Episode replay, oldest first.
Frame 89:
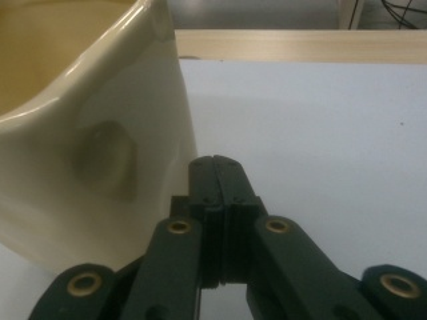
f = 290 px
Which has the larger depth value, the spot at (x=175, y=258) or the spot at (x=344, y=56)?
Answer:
The spot at (x=344, y=56)
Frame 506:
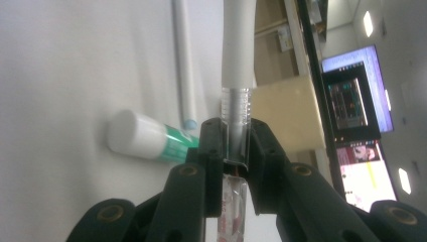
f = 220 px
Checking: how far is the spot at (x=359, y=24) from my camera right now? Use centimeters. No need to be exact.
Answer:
About 392 cm
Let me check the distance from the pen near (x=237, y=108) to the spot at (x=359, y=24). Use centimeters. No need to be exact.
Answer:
About 495 cm
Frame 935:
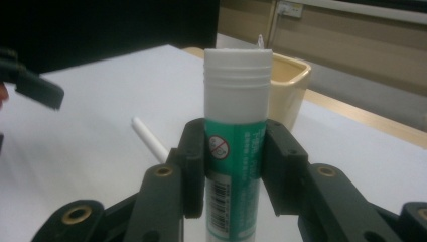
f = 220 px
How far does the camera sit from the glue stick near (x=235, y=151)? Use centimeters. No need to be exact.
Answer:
About 8 cm
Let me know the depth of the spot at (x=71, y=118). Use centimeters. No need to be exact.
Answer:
About 33 cm
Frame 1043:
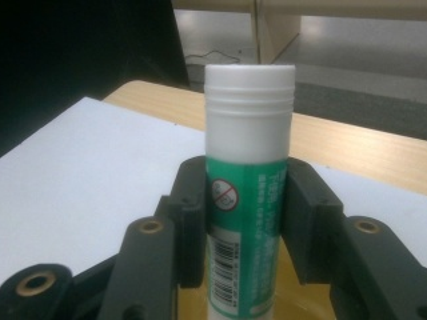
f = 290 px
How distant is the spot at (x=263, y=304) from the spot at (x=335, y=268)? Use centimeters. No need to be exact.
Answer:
About 3 cm
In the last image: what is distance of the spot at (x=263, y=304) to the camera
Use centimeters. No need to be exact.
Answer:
About 10 cm
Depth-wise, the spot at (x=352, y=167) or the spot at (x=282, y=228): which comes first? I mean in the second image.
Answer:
The spot at (x=282, y=228)
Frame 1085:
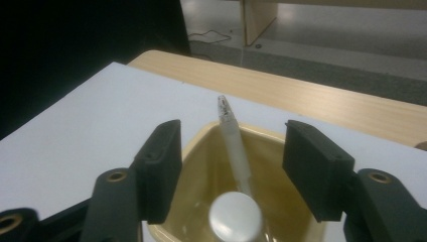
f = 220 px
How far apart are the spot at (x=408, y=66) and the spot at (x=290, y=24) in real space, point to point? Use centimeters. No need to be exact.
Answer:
About 92 cm
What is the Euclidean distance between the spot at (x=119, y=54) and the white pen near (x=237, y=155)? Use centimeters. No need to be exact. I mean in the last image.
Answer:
About 102 cm
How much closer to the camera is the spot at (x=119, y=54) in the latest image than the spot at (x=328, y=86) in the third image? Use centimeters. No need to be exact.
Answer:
99 cm
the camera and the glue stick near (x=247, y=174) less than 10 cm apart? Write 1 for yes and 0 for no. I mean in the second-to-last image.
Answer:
1
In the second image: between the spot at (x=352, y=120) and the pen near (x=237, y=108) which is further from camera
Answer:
The spot at (x=352, y=120)
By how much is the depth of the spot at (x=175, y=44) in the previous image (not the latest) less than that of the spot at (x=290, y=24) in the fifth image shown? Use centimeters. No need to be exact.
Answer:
57 cm
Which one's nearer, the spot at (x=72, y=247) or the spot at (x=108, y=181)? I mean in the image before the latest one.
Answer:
The spot at (x=72, y=247)
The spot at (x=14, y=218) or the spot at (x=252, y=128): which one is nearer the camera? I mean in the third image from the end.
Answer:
The spot at (x=252, y=128)
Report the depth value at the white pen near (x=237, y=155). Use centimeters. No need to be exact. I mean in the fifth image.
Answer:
About 15 cm
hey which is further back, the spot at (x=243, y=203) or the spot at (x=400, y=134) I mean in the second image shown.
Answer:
The spot at (x=400, y=134)
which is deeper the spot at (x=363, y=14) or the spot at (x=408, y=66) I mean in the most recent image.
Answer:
The spot at (x=363, y=14)
